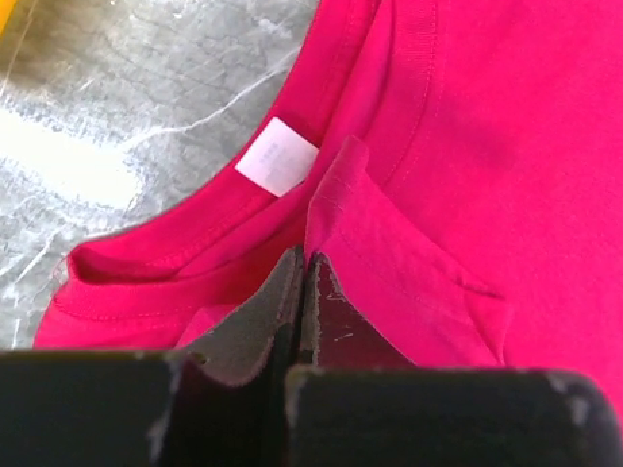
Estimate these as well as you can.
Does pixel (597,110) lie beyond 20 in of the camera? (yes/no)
no
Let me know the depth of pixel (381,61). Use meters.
0.206 m.
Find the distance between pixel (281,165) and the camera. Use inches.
Roughly 8.1 in.
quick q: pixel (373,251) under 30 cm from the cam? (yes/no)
yes
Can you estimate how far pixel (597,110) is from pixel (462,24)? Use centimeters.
About 7.9 cm apart.
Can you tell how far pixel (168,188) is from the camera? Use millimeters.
The depth is 216 mm.
